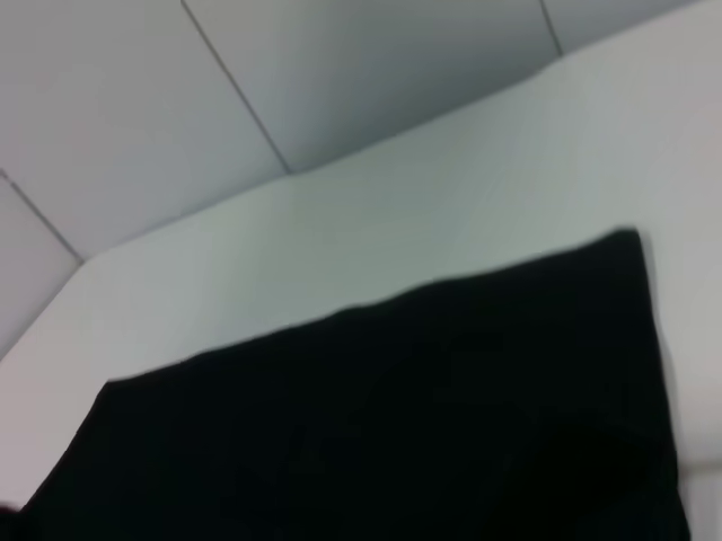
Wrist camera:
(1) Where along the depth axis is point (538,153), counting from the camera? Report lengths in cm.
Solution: About 64.5 centimeters.
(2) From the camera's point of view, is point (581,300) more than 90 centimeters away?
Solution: Nope.
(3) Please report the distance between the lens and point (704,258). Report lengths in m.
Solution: About 0.431 meters.
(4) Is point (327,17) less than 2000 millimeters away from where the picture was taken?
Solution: Yep.
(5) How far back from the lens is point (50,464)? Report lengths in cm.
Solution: About 63.8 centimeters.
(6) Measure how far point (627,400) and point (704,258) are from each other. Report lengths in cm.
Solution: About 12.1 centimeters.
